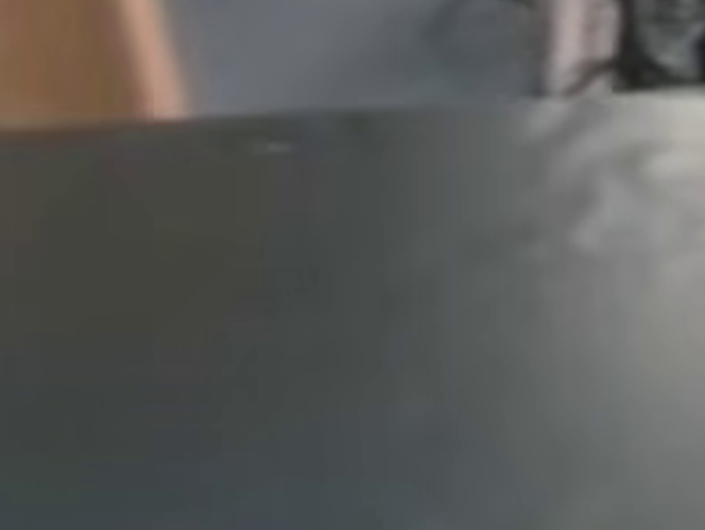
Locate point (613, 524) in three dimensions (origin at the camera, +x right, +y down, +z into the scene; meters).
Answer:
(0.059, 0.059, 0.261)

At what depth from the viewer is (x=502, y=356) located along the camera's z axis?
33.0 cm

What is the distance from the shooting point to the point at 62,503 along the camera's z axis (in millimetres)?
307

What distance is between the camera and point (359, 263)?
1.285 ft

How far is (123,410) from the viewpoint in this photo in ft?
1.116

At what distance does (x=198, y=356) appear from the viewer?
0.358m

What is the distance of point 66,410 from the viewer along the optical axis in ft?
1.132

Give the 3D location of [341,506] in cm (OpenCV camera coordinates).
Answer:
(-0.2, 5.8, 28.7)

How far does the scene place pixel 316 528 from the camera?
0.280 meters

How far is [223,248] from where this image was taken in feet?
1.371

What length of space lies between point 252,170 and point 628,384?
21.0cm

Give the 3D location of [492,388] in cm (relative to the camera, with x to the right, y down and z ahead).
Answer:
(3.8, 3.3, 31.7)

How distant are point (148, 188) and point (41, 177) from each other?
51 millimetres

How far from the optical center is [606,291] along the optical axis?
0.350 meters

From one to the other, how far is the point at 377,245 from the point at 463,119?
0.352ft

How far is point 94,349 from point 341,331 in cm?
7.3

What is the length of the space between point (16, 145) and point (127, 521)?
0.896 feet

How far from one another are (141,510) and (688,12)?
2.094 metres
